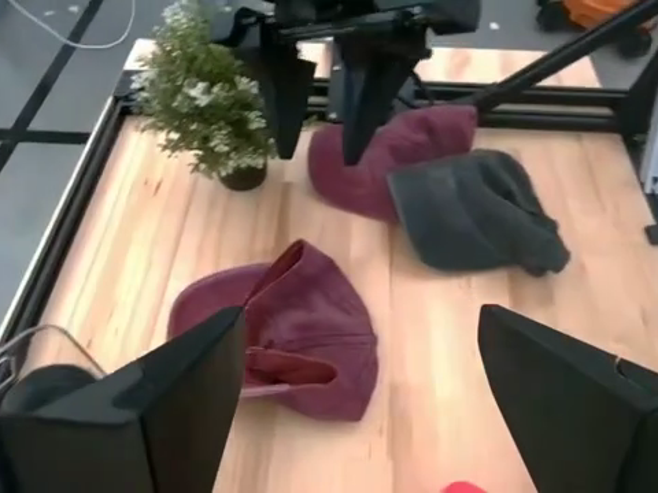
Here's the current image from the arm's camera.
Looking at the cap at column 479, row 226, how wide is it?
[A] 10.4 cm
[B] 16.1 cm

B

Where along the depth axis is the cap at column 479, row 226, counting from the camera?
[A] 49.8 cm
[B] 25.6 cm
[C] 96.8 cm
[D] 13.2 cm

A

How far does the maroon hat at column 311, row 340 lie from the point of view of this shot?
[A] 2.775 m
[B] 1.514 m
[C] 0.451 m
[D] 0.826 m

C

